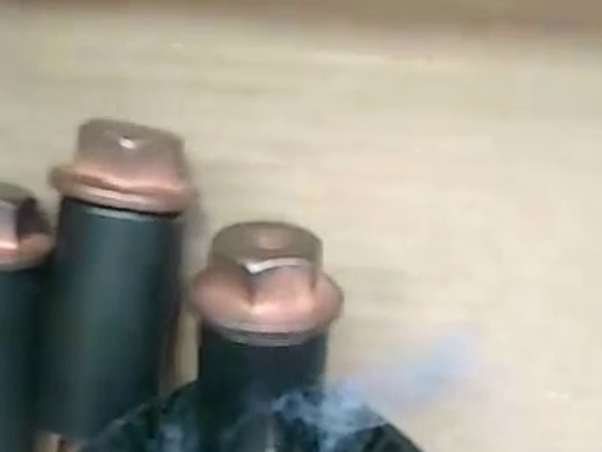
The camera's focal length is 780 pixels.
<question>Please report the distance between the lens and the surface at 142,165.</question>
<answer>0.105 m</answer>
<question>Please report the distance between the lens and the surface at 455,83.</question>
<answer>0.122 m</answer>
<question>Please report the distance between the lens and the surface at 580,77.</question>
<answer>0.122 m</answer>
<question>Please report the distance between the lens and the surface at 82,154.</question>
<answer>0.107 m</answer>
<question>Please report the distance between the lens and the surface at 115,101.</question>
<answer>0.121 m</answer>
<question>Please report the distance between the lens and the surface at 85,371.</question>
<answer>0.110 m</answer>
